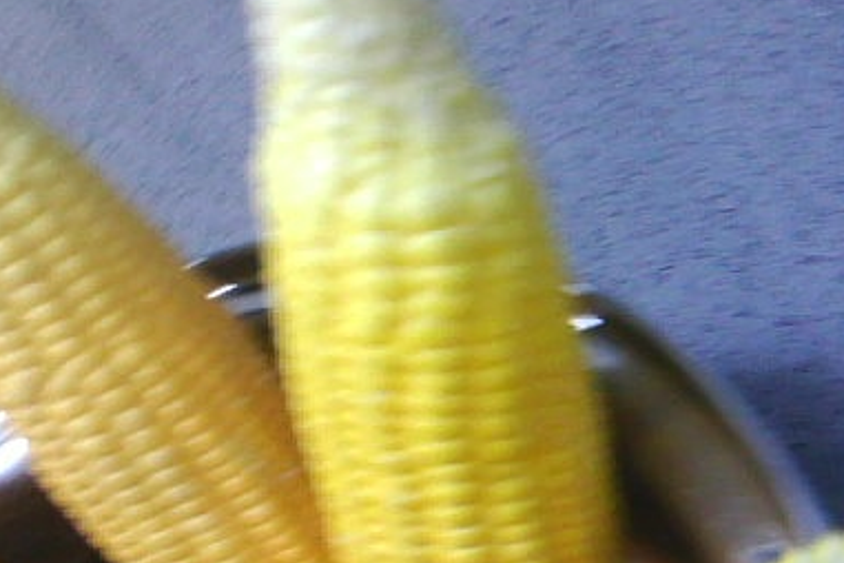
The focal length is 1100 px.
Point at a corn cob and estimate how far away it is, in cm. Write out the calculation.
Pixel: (446, 415)
Opposite edges: (279, 357), (564, 282)
Span in the image = √((564 − 279)² + (357 − 282)²) = 295 px
Real span ≈ 4.1 cm
Distance from the camera = focal length × real span ÷ span in the image = 1100 × 4.1 ÷ 295 = 15.3 cm
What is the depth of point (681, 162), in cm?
39.0
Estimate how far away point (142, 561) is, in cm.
20.5
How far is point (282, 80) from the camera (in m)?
0.13
